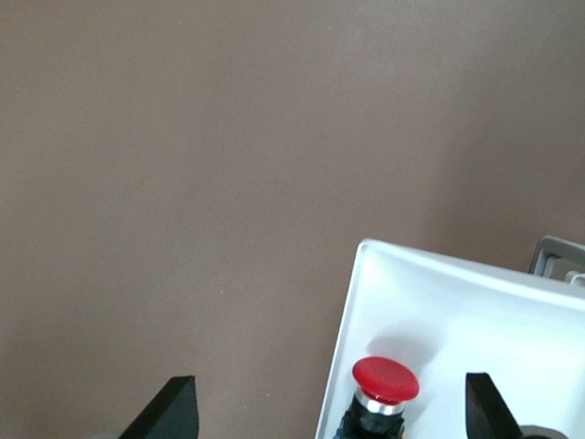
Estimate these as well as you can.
To pick up the red button, how wide is it across? [centimeters] Round it. Number only. -> 4
Quick one: depth of the red button? [centimeters] Round it. Number only. -> 25
